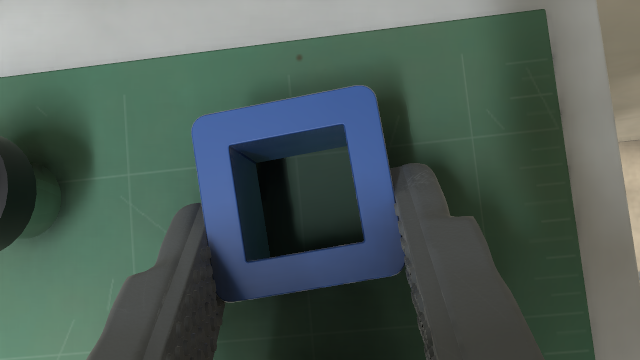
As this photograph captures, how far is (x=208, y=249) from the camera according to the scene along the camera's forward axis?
0.444ft

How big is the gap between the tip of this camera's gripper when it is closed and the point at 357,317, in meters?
0.03

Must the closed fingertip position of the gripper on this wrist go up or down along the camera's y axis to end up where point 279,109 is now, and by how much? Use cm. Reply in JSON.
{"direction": "up", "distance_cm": 2.6}

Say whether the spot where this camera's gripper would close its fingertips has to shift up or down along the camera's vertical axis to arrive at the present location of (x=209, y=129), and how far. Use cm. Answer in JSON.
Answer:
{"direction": "up", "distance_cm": 2.1}

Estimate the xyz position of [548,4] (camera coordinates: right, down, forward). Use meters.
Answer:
(0.065, -0.050, 0.170)

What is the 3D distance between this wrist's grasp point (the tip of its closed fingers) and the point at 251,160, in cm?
2.3

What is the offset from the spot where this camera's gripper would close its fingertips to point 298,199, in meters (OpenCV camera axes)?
(-0.003, -0.004, 0.017)

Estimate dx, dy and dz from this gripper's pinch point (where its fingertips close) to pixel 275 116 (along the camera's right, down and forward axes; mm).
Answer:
(-7, -24, -15)

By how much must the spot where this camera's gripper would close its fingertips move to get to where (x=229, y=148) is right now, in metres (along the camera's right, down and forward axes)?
(-0.018, -0.017, -0.014)

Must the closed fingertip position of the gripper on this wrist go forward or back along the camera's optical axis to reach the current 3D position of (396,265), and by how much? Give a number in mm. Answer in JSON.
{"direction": "back", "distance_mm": 21}

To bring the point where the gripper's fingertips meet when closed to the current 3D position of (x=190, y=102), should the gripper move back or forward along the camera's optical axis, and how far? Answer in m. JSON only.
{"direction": "forward", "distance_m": 0.024}

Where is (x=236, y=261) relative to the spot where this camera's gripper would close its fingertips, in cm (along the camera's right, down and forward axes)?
(-1.6, 0.9, -1.8)

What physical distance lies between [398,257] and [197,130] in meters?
0.06

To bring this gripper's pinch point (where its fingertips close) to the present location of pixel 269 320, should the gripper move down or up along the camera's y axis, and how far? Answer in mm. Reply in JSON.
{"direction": "down", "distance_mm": 30}

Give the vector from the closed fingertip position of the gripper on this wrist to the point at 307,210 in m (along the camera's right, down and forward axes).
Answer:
(-0.001, -0.001, 0.017)

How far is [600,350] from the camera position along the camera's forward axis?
0.522ft

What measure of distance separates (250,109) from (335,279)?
4.4cm

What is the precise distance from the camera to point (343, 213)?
16.8cm

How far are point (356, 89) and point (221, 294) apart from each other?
5.6 centimetres

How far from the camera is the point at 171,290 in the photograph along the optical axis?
0.381 ft
